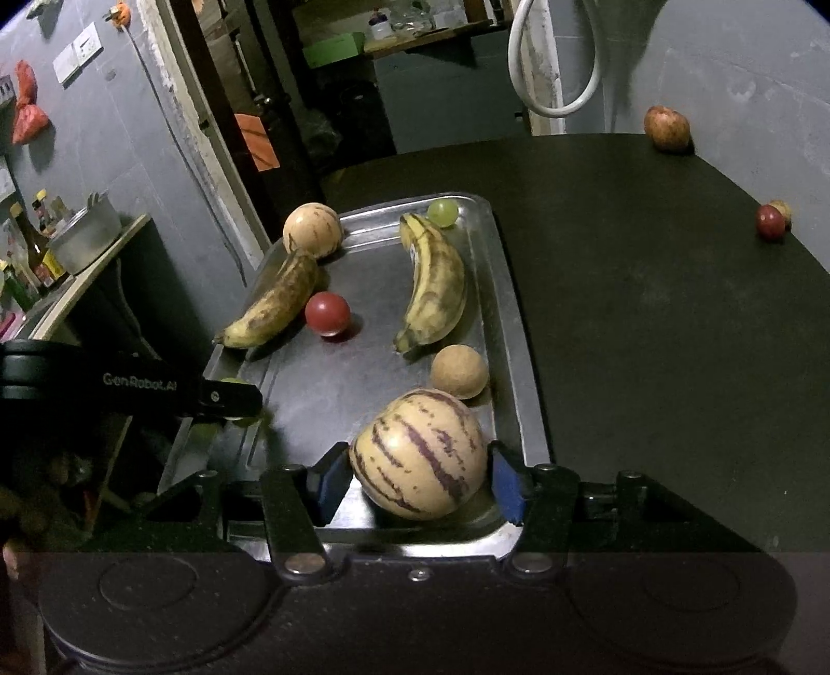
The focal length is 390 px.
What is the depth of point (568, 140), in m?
0.422
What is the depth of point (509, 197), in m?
0.339
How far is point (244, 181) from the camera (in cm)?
81.8
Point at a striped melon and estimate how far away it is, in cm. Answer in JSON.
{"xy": [419, 453], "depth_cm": 11.1}
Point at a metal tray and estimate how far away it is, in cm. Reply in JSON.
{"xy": [511, 332], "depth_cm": 20.3}
